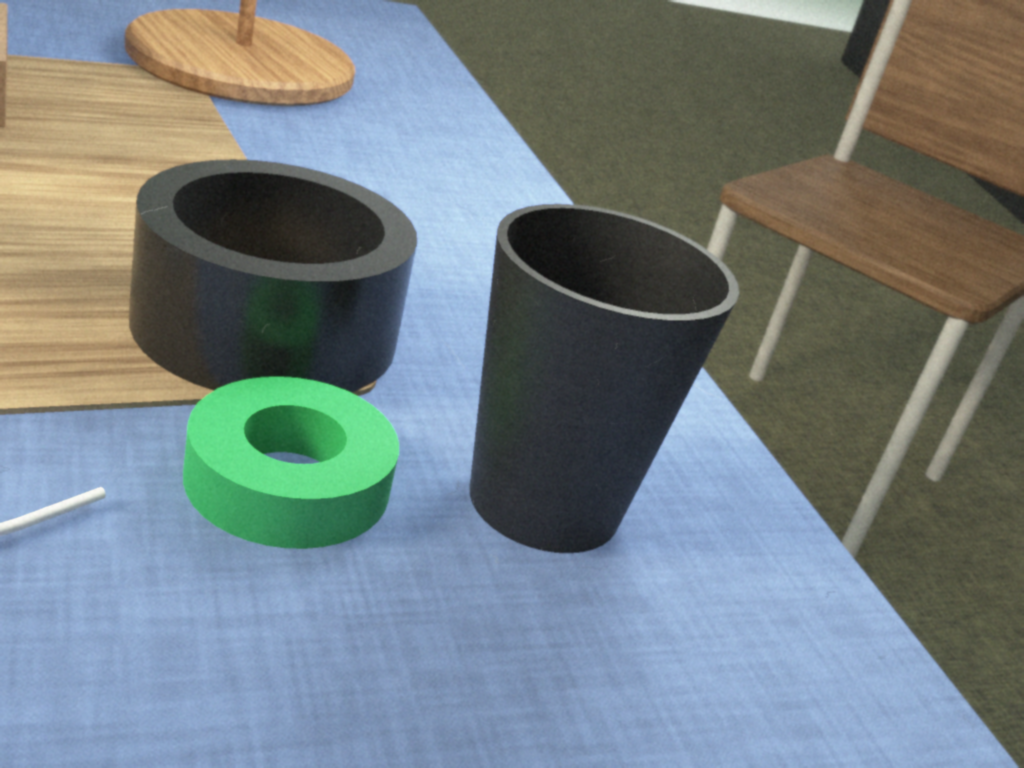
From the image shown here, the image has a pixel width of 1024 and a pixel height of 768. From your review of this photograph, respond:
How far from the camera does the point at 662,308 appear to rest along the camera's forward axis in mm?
377

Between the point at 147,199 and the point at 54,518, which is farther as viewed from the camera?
the point at 147,199

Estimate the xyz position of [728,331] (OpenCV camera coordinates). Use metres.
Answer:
(0.455, -0.110, 2.418)

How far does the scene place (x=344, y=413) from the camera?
1.230 feet

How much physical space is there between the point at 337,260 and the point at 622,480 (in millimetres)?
169

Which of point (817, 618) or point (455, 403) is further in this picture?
point (455, 403)

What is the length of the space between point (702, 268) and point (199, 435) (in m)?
0.164

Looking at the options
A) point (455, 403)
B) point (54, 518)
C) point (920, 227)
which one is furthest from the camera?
point (920, 227)

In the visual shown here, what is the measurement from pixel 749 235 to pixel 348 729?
9.072ft

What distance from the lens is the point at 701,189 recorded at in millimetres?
3159

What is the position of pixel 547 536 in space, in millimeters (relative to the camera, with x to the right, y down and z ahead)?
(11, 48, 364)

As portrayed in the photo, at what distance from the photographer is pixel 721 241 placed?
5.868ft

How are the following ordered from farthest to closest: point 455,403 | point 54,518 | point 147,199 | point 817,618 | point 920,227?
1. point 920,227
2. point 455,403
3. point 147,199
4. point 817,618
5. point 54,518

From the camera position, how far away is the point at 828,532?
16.33 inches

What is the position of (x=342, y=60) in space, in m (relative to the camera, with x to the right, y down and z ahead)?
(-0.104, -0.199, 0.709)

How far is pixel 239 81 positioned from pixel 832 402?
1.799m

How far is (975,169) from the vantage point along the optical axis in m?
1.897

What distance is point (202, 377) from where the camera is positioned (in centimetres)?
39.7

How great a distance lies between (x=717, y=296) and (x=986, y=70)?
1715mm

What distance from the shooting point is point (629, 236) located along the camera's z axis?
0.376 m

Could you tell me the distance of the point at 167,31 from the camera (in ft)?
2.229

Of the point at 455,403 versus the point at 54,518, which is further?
the point at 455,403

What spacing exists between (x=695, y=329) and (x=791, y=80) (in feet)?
14.730
